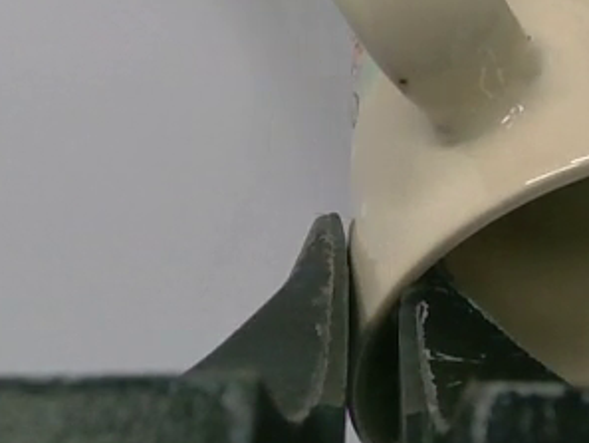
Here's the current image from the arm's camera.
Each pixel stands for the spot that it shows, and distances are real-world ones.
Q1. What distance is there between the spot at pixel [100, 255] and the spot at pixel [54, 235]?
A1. ~3.7 cm

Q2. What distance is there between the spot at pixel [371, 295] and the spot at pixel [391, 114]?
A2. ~3.5 cm

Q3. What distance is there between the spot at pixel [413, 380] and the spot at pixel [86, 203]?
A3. ~55.2 cm

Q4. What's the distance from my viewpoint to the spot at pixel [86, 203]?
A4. It's roughly 60.5 cm from the lens.

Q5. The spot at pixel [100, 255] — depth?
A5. About 61.8 cm.

